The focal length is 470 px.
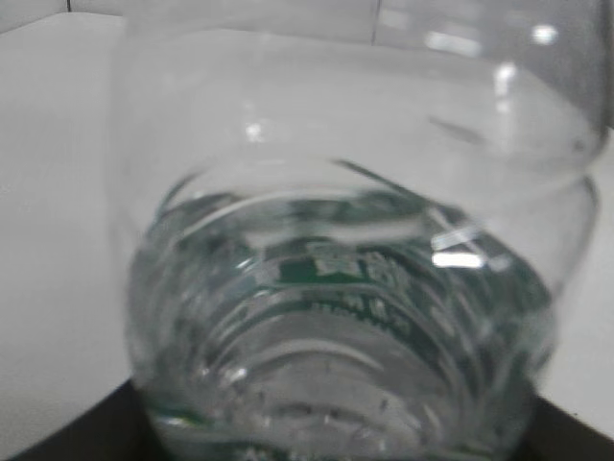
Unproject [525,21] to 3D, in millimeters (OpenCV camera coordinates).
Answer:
(295, -260, 644)

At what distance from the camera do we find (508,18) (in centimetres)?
64.2

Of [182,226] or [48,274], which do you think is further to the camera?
[182,226]

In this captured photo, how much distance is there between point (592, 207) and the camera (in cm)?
30.6

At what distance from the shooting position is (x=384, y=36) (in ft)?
2.131

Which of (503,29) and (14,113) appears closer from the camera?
(14,113)

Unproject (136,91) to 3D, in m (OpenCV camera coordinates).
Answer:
(-0.142, -0.102, 0.394)

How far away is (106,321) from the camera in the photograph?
0.607 ft

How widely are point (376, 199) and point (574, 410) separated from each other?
148mm

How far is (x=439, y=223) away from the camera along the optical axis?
0.271m

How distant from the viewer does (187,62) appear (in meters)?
0.476

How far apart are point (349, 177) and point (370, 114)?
120 millimetres

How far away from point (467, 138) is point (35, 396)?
0.342 meters

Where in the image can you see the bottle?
(345,288)

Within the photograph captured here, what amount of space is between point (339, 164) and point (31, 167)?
0.187 metres

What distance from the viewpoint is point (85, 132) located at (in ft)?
1.049

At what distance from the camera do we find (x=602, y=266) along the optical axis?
0.825ft

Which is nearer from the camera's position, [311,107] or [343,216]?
[343,216]
